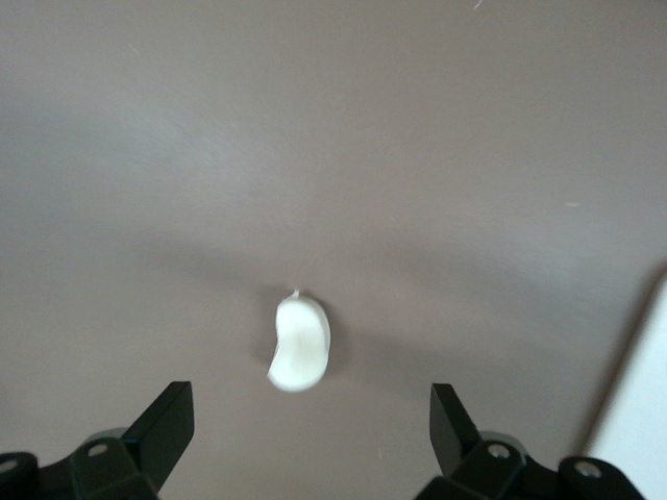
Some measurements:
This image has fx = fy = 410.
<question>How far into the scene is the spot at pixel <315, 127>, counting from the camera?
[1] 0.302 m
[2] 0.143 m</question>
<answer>1</answer>
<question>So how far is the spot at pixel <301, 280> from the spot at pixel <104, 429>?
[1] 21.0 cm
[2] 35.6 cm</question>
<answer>1</answer>
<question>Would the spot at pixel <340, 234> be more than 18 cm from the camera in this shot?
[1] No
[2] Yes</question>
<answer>2</answer>
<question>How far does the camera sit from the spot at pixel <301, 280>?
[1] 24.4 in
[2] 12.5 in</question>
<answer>2</answer>
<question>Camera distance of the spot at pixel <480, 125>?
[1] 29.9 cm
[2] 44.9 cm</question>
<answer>1</answer>
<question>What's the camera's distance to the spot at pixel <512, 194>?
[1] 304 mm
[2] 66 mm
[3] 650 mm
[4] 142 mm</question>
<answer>1</answer>
